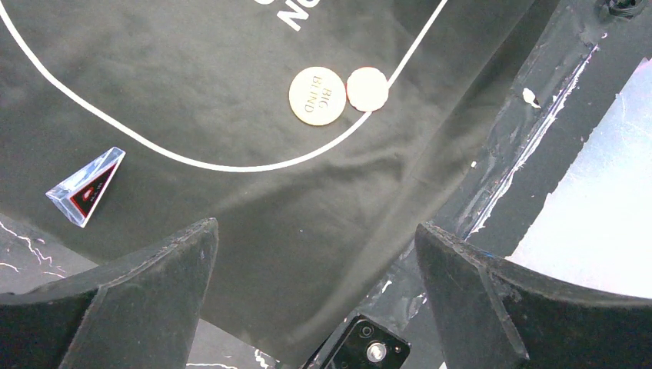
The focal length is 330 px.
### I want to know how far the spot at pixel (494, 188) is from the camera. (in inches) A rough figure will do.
about 13 inches

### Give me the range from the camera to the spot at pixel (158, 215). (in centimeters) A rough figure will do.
about 28 centimeters

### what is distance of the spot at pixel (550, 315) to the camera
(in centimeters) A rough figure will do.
about 6 centimeters

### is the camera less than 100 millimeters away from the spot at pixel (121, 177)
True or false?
false

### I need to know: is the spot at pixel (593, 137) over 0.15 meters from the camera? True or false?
true

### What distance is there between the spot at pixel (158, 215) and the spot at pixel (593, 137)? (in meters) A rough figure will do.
about 0.44 meters

